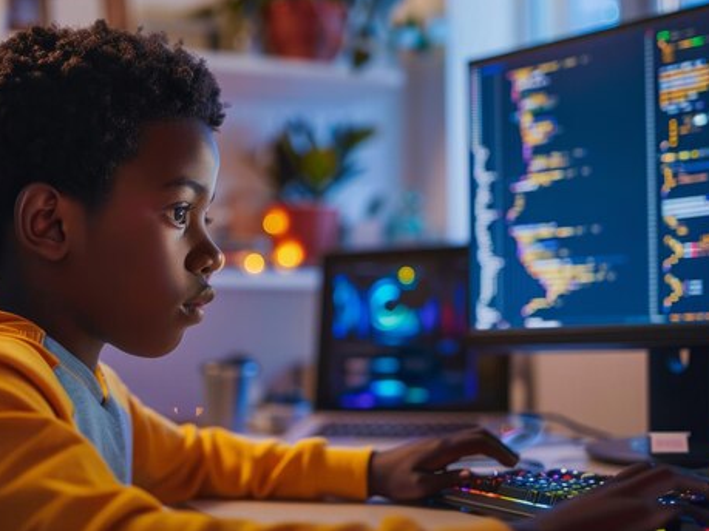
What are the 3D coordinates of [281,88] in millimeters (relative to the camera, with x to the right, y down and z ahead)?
(-146, -356, 2028)

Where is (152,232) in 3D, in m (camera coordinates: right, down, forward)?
(-0.17, -0.03, 0.82)

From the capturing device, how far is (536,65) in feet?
4.21

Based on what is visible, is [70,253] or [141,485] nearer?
[70,253]

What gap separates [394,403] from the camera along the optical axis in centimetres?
165

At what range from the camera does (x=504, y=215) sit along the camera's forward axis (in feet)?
4.29

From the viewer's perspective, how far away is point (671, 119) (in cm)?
115

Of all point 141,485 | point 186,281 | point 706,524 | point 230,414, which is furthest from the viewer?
point 230,414

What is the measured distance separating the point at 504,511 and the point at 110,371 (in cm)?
43

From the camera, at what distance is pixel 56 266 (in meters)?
0.82

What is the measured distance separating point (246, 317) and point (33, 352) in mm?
1348

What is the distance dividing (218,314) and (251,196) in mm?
259

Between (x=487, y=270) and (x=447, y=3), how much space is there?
103cm

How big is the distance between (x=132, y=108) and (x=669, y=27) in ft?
2.12

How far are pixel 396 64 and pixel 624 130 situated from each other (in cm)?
108

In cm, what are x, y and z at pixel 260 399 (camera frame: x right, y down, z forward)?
(-18, 26, 194)

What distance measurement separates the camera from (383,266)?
1719 millimetres

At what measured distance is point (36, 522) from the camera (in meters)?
0.60

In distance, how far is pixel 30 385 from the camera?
69 centimetres

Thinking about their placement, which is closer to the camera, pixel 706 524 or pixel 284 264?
pixel 706 524

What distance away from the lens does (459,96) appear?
2.20 m

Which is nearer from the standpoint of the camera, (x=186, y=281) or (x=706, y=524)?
(x=706, y=524)

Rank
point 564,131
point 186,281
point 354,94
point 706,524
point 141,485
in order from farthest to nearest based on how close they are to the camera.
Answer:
1. point 354,94
2. point 564,131
3. point 141,485
4. point 186,281
5. point 706,524
